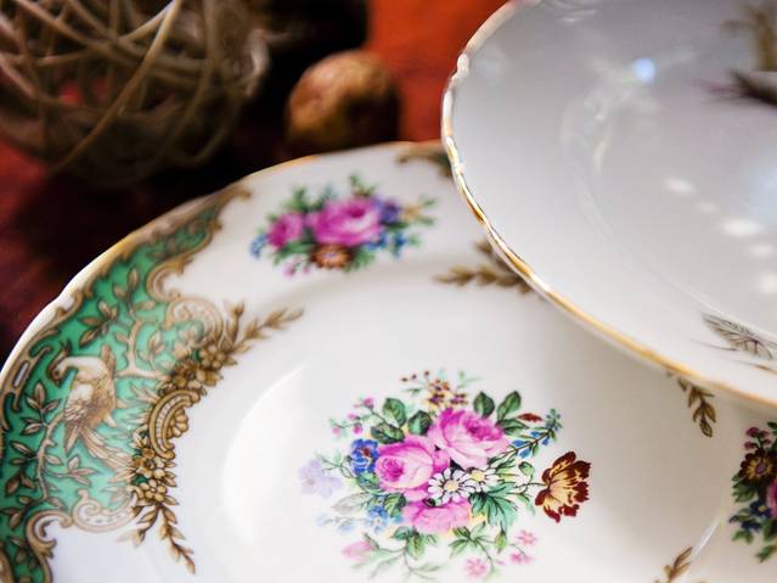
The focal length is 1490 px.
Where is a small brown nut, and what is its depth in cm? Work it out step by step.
Pixel: (342, 104)
Endpoints: (287, 130), (392, 79)
Size in the image = √((392 − 287)² + (130 − 79)²) = 117 px
True size ≈ 3.2 cm
Depth = focal length × true size ÷ size in the image = 1490 × 3.2 ÷ 117 = 40.8 cm
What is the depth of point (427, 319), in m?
0.38
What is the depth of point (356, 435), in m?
0.35
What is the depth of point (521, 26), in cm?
37.7
